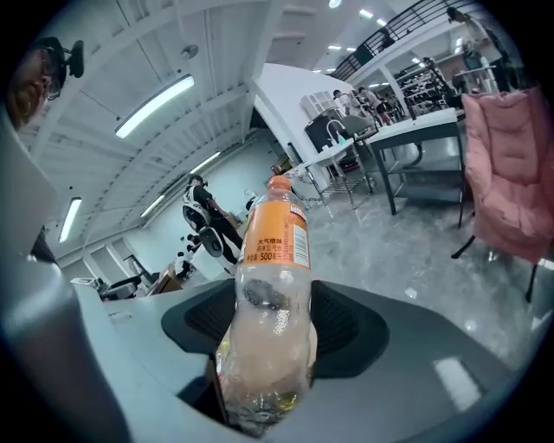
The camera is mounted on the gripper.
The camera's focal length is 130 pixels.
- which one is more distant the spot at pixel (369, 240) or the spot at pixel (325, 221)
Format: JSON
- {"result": "spot at pixel (325, 221)"}
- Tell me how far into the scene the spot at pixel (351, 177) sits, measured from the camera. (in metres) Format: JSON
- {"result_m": 1.72}
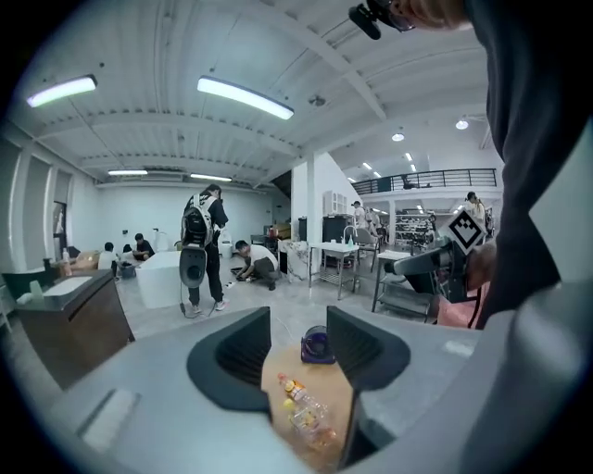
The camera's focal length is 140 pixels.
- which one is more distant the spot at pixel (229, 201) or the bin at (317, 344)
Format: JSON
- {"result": "spot at pixel (229, 201)"}
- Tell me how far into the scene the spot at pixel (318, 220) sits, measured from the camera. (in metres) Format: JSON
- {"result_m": 2.69}
